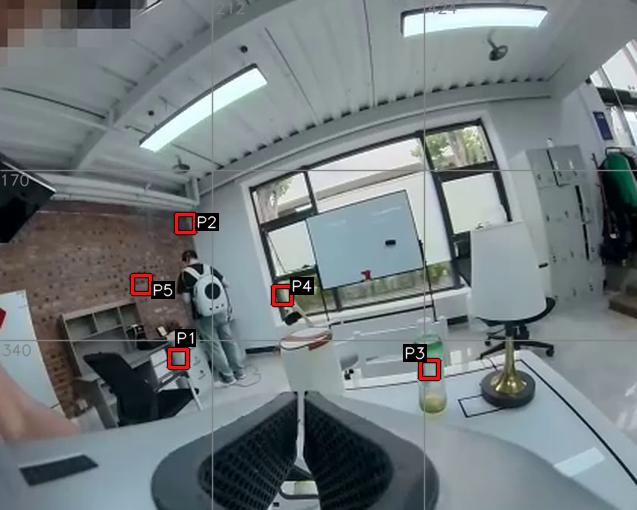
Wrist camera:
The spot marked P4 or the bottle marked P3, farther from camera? the spot marked P4
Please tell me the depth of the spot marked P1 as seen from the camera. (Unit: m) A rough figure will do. 2.1 m
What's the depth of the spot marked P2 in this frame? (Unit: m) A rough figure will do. 3.4 m
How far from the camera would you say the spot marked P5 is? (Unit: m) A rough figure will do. 2.4 m
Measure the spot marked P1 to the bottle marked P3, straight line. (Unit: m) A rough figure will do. 2.7 m
